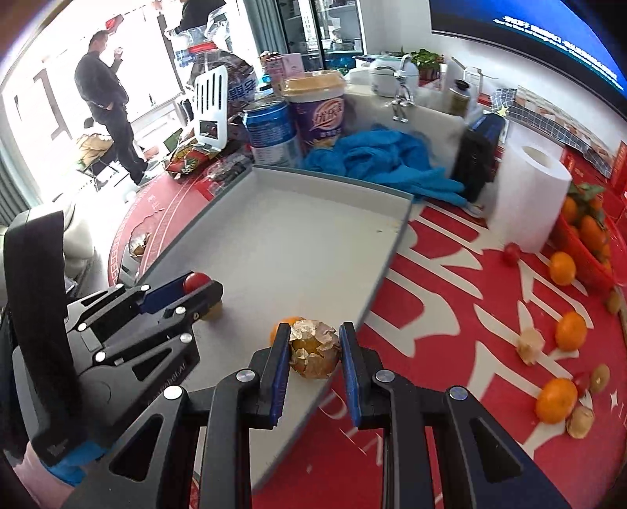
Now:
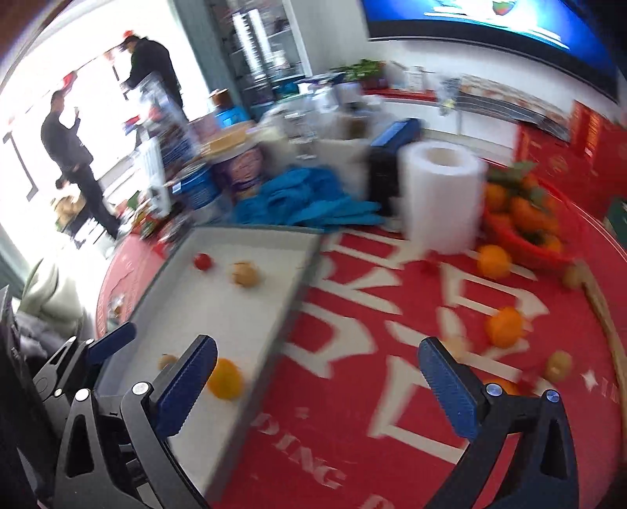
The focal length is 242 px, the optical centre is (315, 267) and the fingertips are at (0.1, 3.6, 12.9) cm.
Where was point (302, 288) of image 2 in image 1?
[392, 253]
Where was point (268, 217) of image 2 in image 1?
[344, 172]
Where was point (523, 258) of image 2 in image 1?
[582, 273]
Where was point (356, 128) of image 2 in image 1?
[457, 105]
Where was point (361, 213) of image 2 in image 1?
[447, 190]
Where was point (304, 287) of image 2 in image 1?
[393, 253]
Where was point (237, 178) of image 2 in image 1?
[318, 123]
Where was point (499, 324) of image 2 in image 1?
[565, 326]
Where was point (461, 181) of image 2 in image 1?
[555, 184]
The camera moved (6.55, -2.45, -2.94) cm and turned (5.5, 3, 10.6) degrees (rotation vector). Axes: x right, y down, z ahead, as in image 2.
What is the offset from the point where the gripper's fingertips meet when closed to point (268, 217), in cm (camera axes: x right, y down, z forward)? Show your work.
In image 1: (344, 172)
Lens distortion: small
Corrected for the turn = (344, 172) rotated by (-5.5, -3, -10.6) degrees = (315, 196)
Shift in x = 315 − 268 = 47 px
Pixels from centre = 315 − 315 = 0 px
Depth = (focal length × move right − pixels from centre × move ahead) ÷ shift = (242 × 6.55 − 0 × (-2.94)) ÷ 47 = (1585.1 − 0) ÷ 47 = 1585.1 ÷ 47 = 33.7 cm
Right of the camera ≈ -6.8 cm
Down from the camera ≈ -7.2 cm
Offset = (right, down, depth) − fingertips = (-6.8, -7.2, 33.7) − (0.1, 3.6, 12.9) = (-6.9, -10.8, 20.8) cm
Between the fingers? no
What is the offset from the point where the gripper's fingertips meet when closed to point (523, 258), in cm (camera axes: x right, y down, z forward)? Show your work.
In image 1: (582, 273)
Lens distortion: too large to triangulate
Depth by eye ≈ 18.4 cm
Right of the camera ≈ 21.8 cm
Down from the camera ≈ -0.9 cm
Offset = (right, down, depth) − fingertips = (21.8, -0.9, 18.4) − (0.1, 3.6, 12.9) = (21.7, -4.5, 5.5) cm
Between the fingers? no
